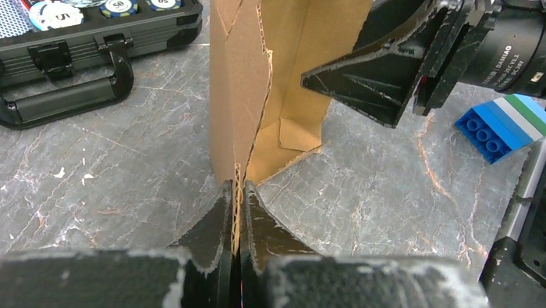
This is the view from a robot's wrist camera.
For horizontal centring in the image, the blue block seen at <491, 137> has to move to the left.
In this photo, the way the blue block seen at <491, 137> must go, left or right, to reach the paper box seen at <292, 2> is left.
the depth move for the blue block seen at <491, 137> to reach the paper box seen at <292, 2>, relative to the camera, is closer
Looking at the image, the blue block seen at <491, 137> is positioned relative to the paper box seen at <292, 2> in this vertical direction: down.
